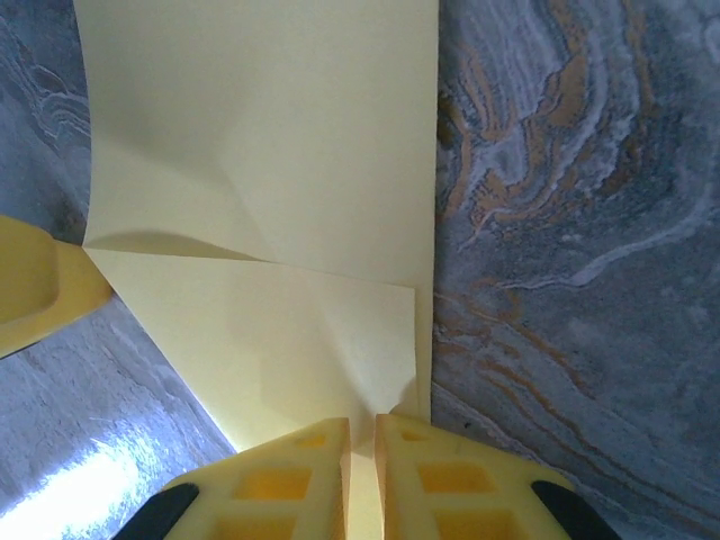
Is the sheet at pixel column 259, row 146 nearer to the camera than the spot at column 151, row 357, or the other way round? The sheet at pixel column 259, row 146 sits closer.
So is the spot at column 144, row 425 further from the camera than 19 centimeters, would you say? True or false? false
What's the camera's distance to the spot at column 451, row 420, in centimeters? It's 8.5 centimeters away.
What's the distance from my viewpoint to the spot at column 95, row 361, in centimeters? It's roughly 14.7 centimeters from the lens.
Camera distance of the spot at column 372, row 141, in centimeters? That's 7.8 centimeters.
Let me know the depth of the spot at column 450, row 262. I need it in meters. I'd say 0.078 meters.
